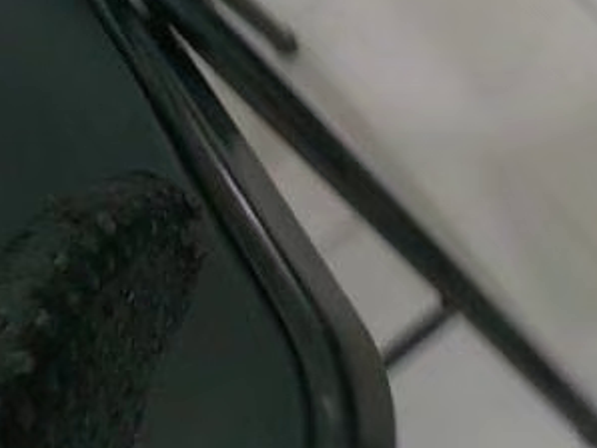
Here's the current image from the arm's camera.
**Which is farther away in this picture, the spot at column 143, row 291 or the spot at column 417, row 173?**
spot at column 417, row 173

**The spot at column 245, row 241 to the spot at column 73, row 243, how far? Measure in millimetres. Just the number.**
165

**How far does the camera sit from the spot at column 207, row 169? Measure in millimetres. Just the number.**
257

**Tell me if the spot at column 189, row 55 is beyond 510 mm from the camera. True or false?**
False.

